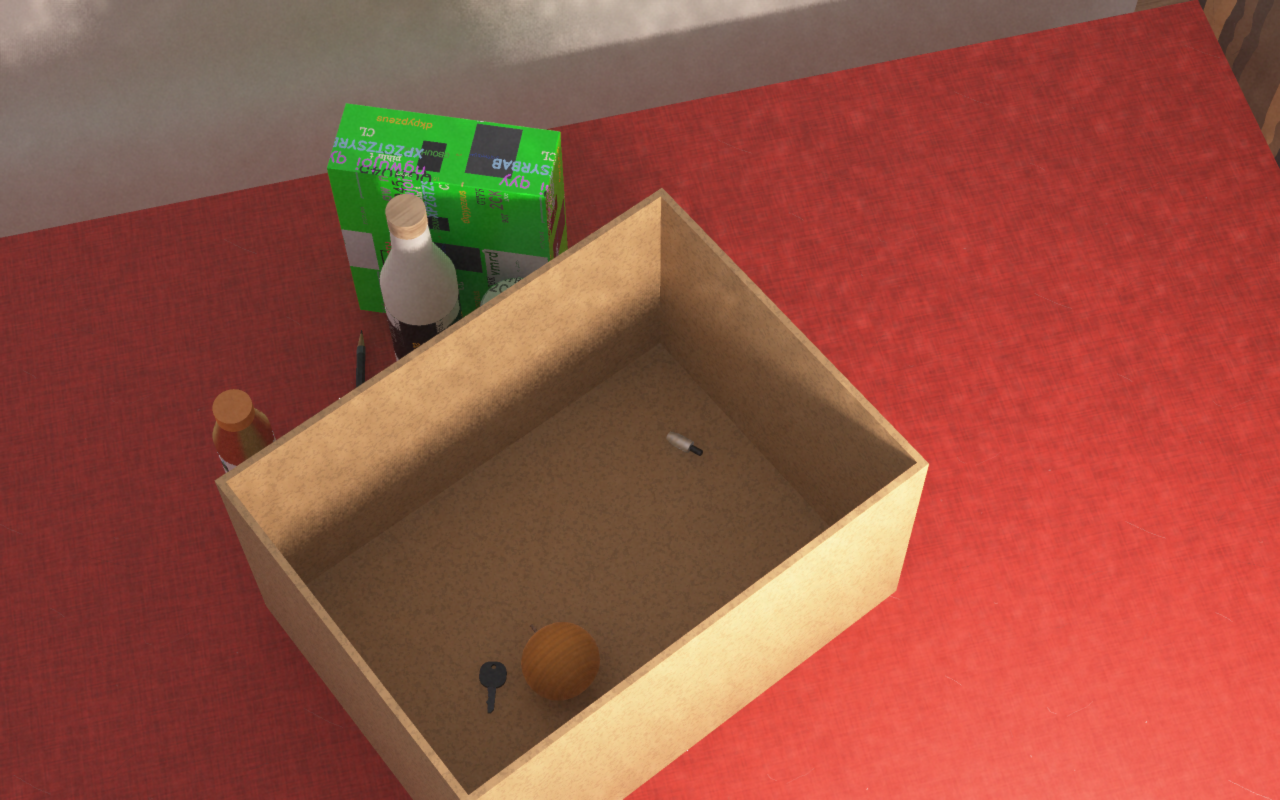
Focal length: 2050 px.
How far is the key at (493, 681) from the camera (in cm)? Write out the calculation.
Real span ≈ 3.9 cm
Endpoints: (493, 661), (493, 711)
Span in pixels = 711 − 661 = 50 px
Depth = focal length × real span ÷ span in pixels = 2050 × 3.9 ÷ 50 = 159.9 cm
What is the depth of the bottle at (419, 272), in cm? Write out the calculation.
Real span ≈ 5.8 cm
Endpoints: (380, 281), (453, 265)
Span in pixels = √((453 − 380)² + (281 − 265)²) = 75 px
Depth = focal length × real span ÷ span in pixels = 2050 × 5.8 ÷ 75 = 158.5 cm
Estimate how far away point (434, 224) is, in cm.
162.0
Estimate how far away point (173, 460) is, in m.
1.688
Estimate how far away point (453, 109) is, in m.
1.996
